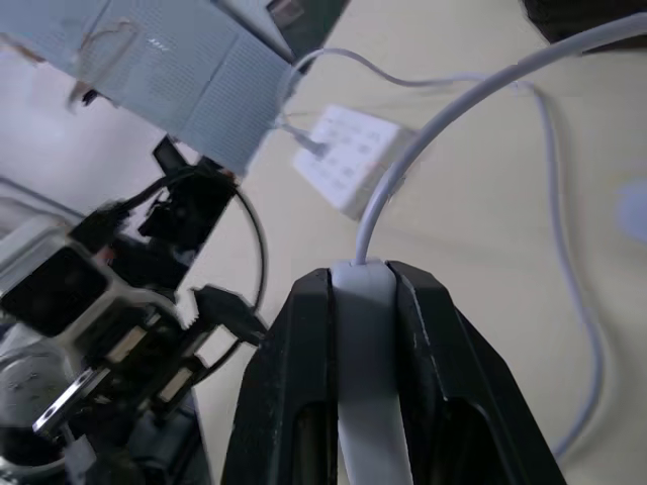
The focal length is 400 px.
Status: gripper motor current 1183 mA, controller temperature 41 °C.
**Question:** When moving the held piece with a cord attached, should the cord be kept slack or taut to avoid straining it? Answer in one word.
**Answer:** Slack

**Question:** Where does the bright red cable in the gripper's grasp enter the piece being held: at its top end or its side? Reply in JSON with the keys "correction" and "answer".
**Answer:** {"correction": "The cable is white or pale grey, not bright red", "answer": "top end"}

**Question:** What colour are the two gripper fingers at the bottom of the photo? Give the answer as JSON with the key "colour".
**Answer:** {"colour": "black"}

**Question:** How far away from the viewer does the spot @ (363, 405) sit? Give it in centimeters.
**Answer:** 8.3 cm

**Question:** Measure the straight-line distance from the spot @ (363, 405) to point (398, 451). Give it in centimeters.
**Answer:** 1.3 cm

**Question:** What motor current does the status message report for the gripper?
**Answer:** The gripper motor current is 1183 mA.

